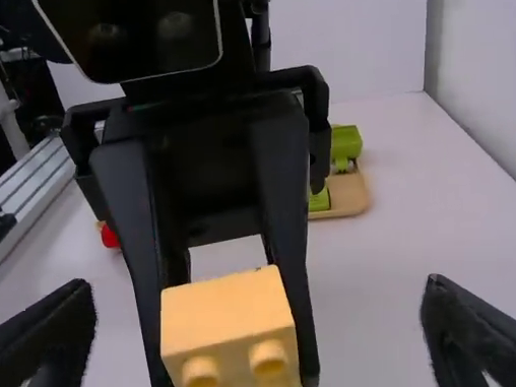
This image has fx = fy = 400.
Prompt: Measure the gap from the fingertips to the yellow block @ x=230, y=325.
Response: Roughly 0.9 centimeters

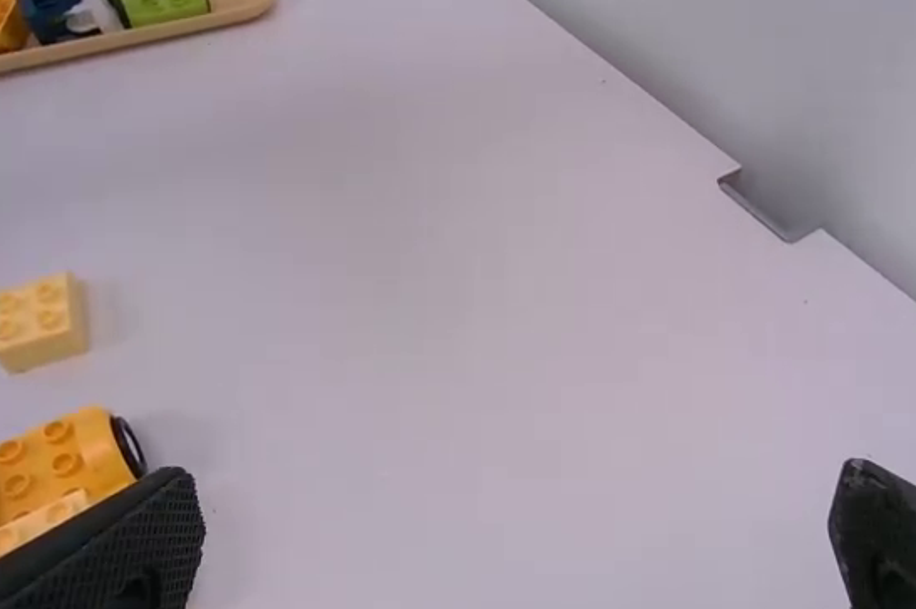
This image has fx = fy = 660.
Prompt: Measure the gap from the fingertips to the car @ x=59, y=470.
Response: Roughly 23.6 centimeters

